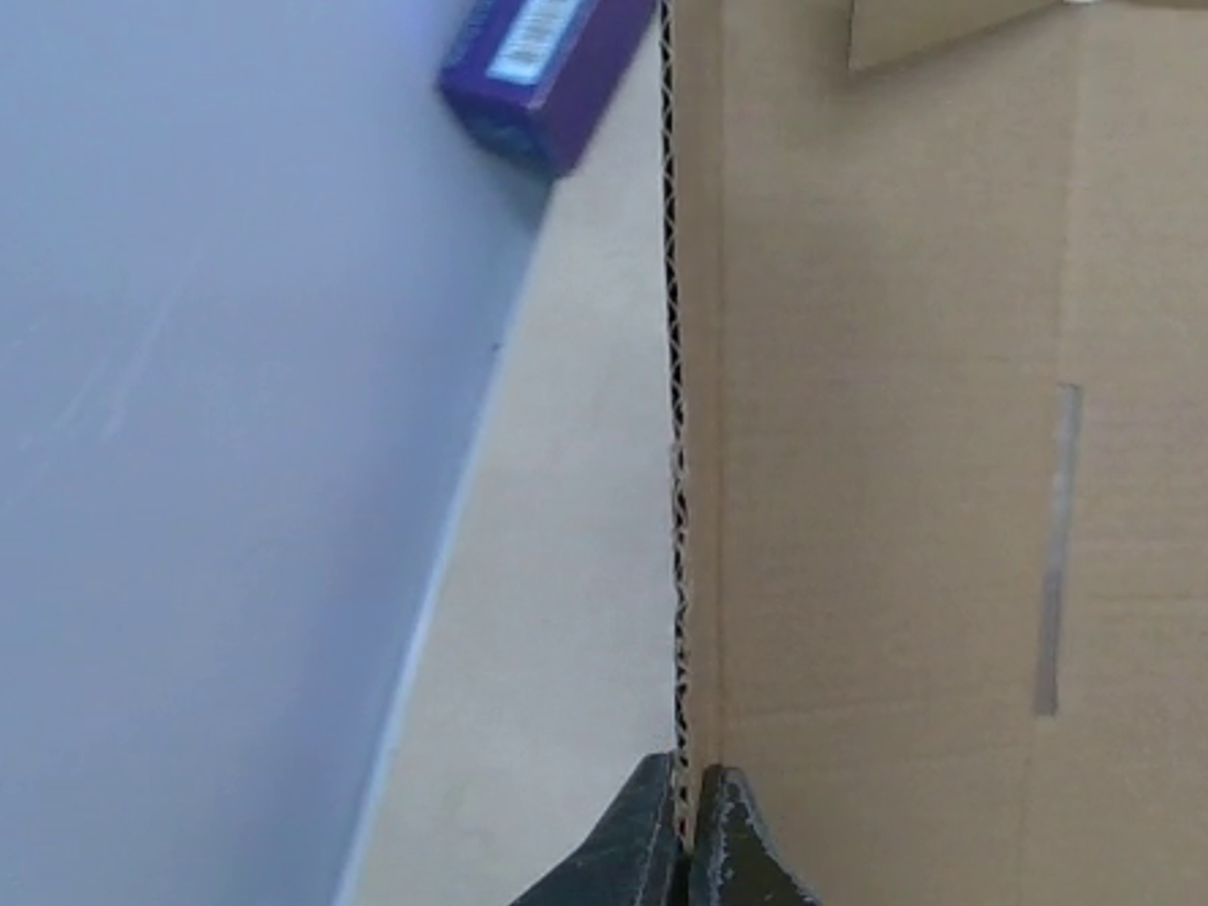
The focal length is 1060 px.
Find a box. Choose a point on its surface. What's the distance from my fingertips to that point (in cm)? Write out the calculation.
Where the fingertips would meet: pixel (696, 785), depth ≈ 14.8 cm
Box: pixel (540, 55), depth ≈ 39.1 cm
Ahead = object depth − fingertip depth = 39.1 − 14.8 = 24.3 cm
Right of the fingertips ≈ -7.2 cm
Down from the fingertips ≈ -23.0 cm
Straight-line distance = √(ahead² + right² + down²) = √(24.3² + (-7.2)² + (-23.0)²) = 34.2 cm
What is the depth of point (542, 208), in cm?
43.6
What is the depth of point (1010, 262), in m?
0.195
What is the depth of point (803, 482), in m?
0.188
